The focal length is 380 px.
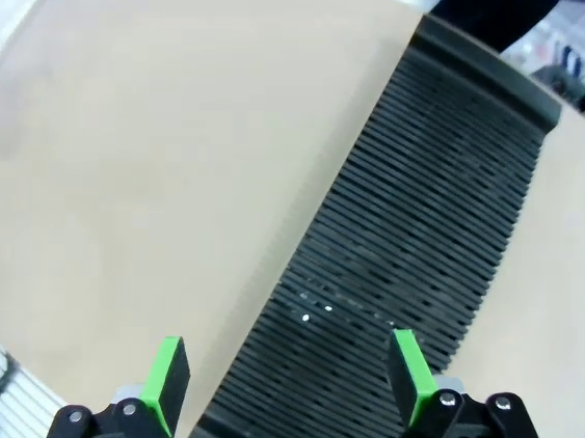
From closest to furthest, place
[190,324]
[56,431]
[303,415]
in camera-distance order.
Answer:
1. [56,431]
2. [303,415]
3. [190,324]

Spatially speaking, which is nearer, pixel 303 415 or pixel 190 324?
pixel 303 415

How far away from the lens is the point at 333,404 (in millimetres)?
300

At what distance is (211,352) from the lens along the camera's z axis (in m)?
0.326

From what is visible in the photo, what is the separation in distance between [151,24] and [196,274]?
0.294 metres

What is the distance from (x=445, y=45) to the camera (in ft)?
1.046

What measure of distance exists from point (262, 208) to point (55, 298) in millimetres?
245

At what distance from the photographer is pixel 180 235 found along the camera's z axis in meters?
0.342

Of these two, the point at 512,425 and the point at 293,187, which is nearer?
the point at 512,425

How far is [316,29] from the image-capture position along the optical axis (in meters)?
0.368

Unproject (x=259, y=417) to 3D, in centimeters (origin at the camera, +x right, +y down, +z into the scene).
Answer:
(-2.9, 17.7, 30.1)

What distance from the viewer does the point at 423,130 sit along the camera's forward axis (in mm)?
327

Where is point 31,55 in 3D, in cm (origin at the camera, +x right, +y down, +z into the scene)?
(-34.6, -22.4, 38.0)

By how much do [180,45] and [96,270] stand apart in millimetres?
257

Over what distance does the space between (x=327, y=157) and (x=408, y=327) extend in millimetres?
171

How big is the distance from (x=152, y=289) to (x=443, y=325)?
0.889 ft

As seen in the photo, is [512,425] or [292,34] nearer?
[512,425]

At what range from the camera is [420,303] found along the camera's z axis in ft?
1.011

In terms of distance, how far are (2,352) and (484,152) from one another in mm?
751

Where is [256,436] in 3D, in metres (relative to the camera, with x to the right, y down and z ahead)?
(-0.032, 0.197, 0.299)

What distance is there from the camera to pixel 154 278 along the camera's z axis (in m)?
0.338

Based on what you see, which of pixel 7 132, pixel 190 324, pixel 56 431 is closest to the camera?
pixel 56 431

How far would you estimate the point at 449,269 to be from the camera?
310 millimetres
